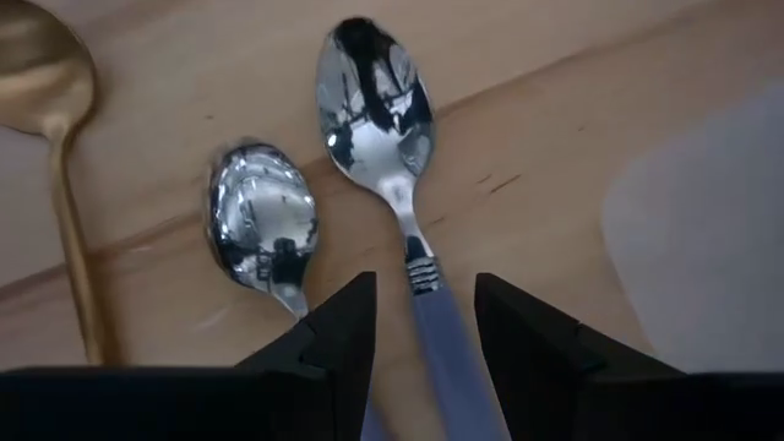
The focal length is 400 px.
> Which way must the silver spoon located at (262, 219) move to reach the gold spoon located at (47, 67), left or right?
left
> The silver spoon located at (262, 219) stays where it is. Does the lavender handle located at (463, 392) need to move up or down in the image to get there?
up
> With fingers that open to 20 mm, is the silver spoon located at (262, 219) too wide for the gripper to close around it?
yes
